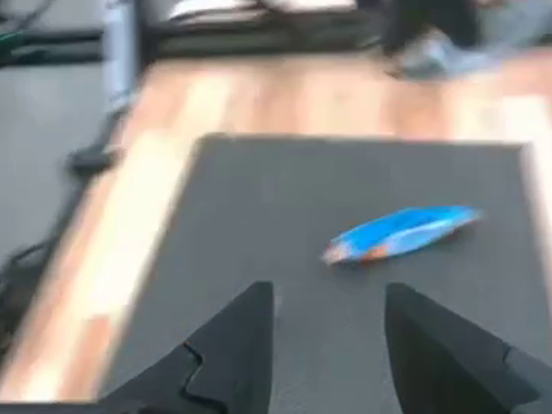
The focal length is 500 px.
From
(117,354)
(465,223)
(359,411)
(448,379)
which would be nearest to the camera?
(448,379)

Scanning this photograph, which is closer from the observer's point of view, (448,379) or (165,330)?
(448,379)

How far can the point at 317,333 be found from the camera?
40.5 cm

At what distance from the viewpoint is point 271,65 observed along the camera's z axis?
0.679 metres

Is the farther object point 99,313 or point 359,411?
point 99,313

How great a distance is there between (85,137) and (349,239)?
0.378m

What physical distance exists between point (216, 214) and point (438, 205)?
219 millimetres

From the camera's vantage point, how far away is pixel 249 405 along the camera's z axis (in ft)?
0.243

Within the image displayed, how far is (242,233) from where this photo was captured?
0.486 m

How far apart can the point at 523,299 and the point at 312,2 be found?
55.9 centimetres

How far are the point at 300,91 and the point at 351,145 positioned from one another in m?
0.123

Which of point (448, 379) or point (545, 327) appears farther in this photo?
point (545, 327)

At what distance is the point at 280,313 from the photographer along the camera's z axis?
1.387 feet

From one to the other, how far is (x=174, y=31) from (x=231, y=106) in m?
0.198

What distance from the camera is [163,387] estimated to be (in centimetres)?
6.2

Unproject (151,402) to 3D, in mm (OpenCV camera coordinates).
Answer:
(-14, 23, 58)

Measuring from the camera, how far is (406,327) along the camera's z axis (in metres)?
0.090

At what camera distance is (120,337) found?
42.6 cm

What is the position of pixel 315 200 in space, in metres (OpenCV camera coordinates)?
(0.040, -0.006, 0.502)

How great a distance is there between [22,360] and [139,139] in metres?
0.285

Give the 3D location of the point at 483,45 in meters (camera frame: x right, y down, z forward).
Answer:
(0.269, -0.209, 0.645)

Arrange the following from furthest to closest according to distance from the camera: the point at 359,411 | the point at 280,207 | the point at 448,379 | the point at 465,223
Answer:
1. the point at 280,207
2. the point at 465,223
3. the point at 359,411
4. the point at 448,379

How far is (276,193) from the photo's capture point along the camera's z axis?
0.517 m
